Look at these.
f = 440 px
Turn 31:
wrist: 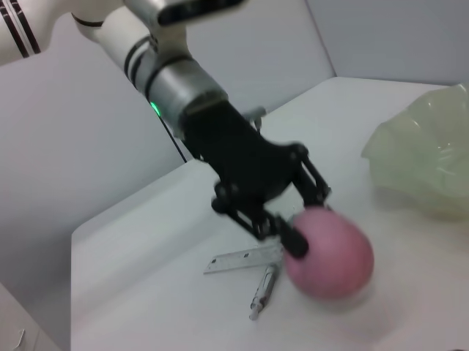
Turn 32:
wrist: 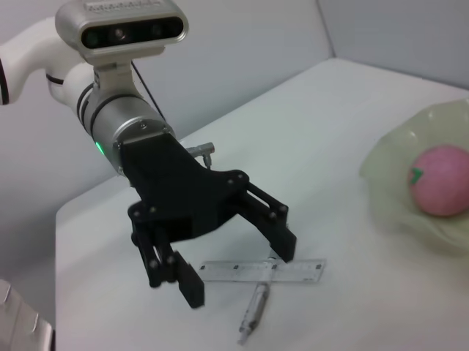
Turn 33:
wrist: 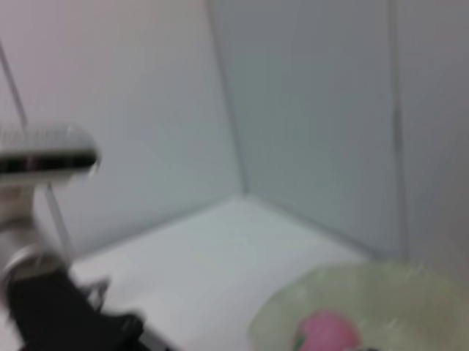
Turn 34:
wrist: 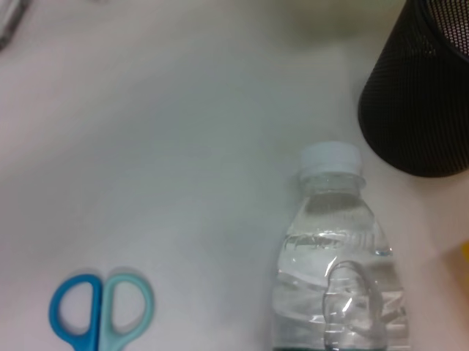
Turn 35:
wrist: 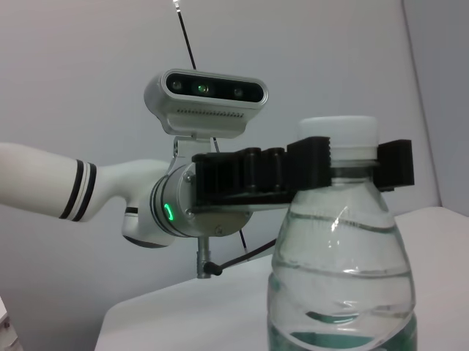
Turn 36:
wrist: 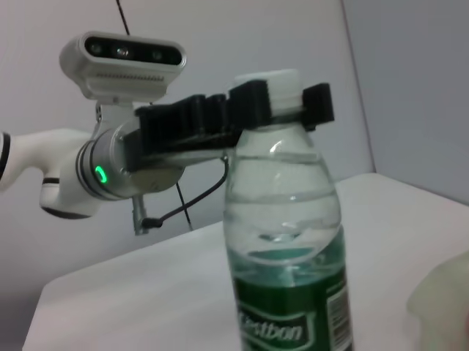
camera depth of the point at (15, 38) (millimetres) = 650
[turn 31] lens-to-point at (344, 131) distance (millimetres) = 665
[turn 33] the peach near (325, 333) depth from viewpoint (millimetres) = 500
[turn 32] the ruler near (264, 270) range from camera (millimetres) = 454
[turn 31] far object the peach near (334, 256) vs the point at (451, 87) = point at (451, 87)
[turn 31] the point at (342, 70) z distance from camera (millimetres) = 878
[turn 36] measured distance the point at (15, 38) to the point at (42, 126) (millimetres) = 131
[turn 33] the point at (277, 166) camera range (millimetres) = 864
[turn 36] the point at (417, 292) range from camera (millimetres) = 369
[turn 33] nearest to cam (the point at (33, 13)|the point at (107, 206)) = point at (33, 13)
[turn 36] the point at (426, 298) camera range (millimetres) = 367
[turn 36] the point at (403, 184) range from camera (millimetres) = 740
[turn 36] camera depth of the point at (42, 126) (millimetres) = 681
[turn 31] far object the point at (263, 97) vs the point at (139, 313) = point at (263, 97)
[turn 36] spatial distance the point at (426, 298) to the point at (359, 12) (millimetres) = 484
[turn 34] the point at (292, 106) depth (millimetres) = 276
